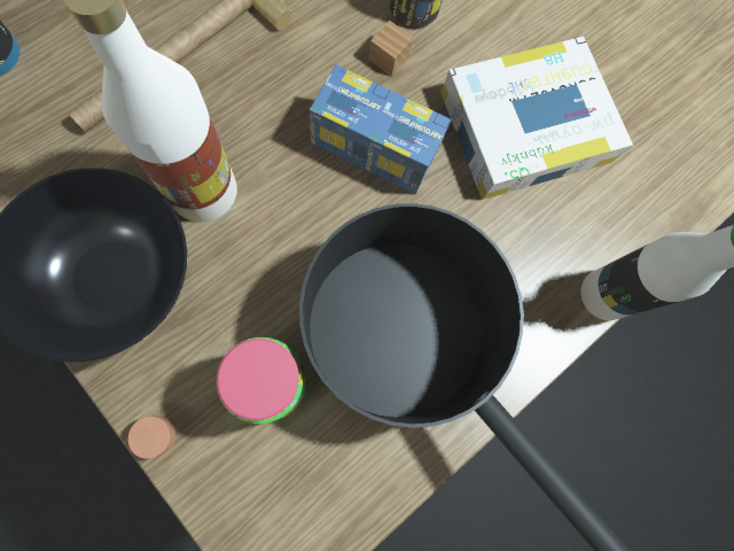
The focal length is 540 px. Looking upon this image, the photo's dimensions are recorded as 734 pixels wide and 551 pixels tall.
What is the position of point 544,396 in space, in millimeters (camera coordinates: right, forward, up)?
(461, 1409, -315)

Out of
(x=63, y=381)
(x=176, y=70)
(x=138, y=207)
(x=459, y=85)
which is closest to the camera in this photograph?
(x=176, y=70)

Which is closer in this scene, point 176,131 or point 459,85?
point 176,131

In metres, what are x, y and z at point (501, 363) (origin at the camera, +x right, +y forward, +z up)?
(0.124, 0.498, -0.081)

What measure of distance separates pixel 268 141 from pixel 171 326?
23.5 cm

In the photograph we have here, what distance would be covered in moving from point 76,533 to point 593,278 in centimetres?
128.1

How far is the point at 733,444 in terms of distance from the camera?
1.417m

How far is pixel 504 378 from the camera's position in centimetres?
47.1

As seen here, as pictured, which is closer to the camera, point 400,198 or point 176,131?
point 176,131

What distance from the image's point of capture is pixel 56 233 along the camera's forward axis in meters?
0.565

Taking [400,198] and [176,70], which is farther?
[400,198]

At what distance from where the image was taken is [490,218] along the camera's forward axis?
627 mm

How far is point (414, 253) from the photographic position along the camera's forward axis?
60.7 cm

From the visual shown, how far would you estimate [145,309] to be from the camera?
1.856ft

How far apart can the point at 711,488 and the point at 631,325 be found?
0.449m

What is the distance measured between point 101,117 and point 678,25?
72.8cm

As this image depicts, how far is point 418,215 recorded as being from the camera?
520mm

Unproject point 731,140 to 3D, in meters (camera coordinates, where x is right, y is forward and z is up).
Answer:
(0.454, 0.676, 0.168)

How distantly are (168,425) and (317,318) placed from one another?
0.594ft

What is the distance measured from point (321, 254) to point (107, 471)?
1.098 metres

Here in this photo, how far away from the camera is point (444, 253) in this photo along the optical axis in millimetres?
591

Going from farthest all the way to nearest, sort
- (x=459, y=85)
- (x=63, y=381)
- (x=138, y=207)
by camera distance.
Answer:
1. (x=63, y=381)
2. (x=459, y=85)
3. (x=138, y=207)

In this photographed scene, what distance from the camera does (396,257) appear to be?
60.4cm
